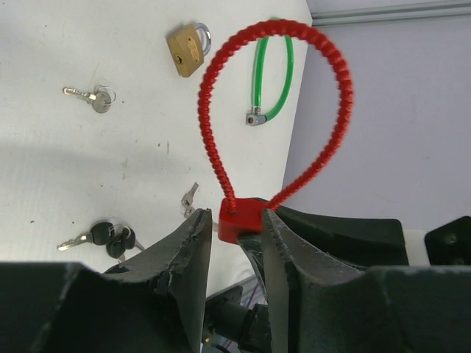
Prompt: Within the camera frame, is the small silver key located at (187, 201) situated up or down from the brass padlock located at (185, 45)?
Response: Down.

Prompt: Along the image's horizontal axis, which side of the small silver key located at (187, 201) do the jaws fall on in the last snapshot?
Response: Right.

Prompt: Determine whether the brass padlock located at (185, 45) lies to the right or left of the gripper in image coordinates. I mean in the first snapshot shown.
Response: Left.

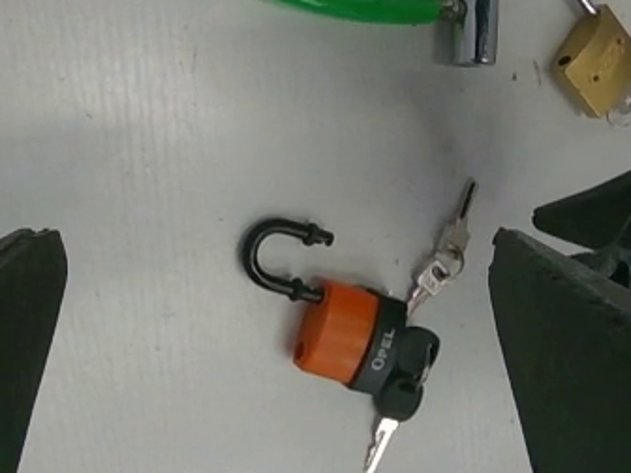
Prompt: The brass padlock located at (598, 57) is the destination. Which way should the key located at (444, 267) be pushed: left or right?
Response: Right.

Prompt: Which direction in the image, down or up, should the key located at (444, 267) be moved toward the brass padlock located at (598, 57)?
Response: Up.

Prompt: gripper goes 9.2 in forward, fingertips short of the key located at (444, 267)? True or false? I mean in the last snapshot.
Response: False.

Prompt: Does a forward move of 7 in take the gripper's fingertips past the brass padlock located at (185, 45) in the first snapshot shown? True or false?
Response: False.

